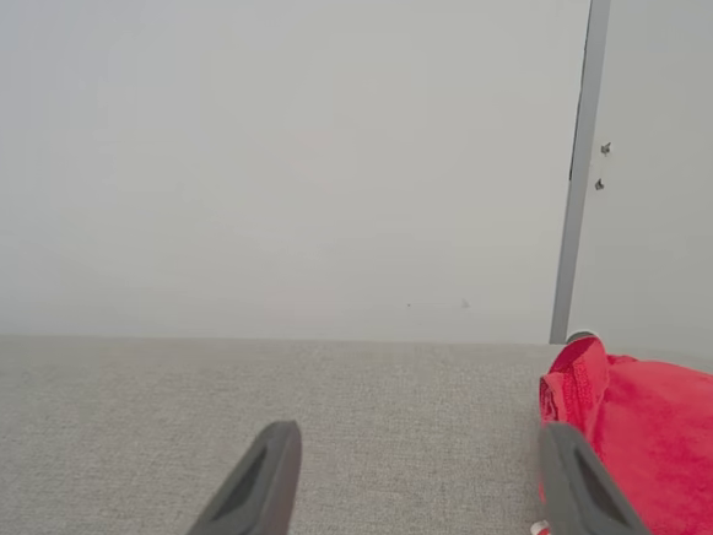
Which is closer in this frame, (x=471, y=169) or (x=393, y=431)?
(x=393, y=431)

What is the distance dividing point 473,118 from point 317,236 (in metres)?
0.202

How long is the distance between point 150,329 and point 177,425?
1.293 feet

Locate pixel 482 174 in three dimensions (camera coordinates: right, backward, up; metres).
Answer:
(0.132, -0.645, 0.095)

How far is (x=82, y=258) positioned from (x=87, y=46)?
21.5 centimetres

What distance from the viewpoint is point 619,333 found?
726 mm

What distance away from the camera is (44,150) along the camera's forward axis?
2.230 ft

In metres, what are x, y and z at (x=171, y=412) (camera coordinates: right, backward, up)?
(-0.115, -0.375, -0.090)

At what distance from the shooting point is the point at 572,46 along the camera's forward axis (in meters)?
0.606

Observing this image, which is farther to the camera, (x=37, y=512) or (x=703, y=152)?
(x=703, y=152)

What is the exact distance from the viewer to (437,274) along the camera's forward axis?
0.679 metres

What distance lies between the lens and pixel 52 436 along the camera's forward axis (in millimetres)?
354

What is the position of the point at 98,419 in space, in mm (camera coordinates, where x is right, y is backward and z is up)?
(-156, -370, -92)

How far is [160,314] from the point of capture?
723 millimetres

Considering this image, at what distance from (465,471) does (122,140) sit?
1.711 ft

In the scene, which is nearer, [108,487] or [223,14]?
[108,487]

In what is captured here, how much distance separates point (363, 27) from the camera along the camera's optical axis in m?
0.619

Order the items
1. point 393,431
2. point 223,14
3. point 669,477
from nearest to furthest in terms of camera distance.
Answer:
point 669,477
point 393,431
point 223,14

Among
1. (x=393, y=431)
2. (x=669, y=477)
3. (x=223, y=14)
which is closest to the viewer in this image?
(x=669, y=477)

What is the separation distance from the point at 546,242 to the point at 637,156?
138 millimetres

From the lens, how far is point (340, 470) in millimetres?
311

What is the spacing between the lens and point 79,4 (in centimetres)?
63.7

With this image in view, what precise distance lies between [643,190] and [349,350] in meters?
0.418
